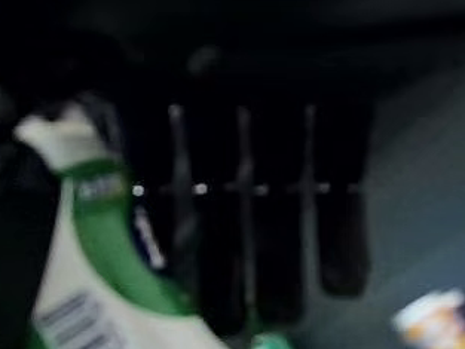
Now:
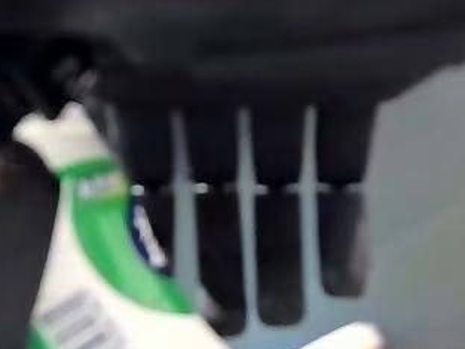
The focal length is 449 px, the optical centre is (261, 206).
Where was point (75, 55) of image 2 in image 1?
on the gripper
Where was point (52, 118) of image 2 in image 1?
on the gripper
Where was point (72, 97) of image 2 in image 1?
on the gripper
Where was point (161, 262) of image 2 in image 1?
on the gripper
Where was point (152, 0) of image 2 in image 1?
on the gripper
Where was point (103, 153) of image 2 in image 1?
moved
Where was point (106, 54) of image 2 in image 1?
on the gripper
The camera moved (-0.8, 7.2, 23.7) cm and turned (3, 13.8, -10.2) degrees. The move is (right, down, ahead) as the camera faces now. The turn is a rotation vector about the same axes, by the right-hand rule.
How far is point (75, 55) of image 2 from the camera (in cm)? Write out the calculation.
In image 1: it moves with the camera, so can't triangulate
Depth by eye: about 6.8 cm
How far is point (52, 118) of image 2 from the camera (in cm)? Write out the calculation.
In image 1: it moves with the camera, so can't triangulate
Depth by eye: about 7.8 cm
